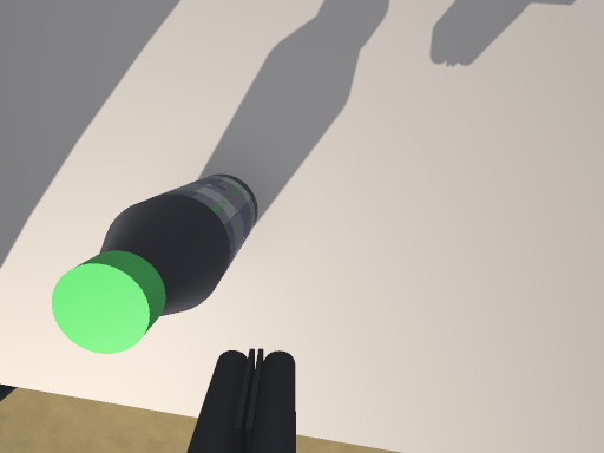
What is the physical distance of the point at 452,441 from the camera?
31.5 cm

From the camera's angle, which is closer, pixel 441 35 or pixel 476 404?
pixel 441 35

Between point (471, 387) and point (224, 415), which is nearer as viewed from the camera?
point (224, 415)

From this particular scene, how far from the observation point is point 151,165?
0.265 meters

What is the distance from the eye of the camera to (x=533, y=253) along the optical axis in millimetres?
275

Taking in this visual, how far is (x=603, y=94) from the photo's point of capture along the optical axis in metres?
0.248

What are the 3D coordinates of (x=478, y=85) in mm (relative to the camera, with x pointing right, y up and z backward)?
(119, 95, -248)

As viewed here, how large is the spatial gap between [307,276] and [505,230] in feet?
0.493

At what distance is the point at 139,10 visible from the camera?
0.793 ft

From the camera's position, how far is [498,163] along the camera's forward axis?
26.0 centimetres

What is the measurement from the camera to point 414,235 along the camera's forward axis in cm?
27.3

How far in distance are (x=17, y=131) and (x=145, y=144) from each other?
9.1cm

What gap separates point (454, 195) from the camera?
0.873 ft

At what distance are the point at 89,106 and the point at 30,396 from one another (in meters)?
1.250

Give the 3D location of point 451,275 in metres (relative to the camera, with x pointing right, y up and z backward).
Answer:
(0.113, -0.037, -0.280)

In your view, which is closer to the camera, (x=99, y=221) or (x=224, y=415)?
(x=224, y=415)

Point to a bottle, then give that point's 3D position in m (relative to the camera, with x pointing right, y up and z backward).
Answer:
(165, 257), at (-0.049, -0.011, -0.133)

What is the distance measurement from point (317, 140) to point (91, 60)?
0.162 meters
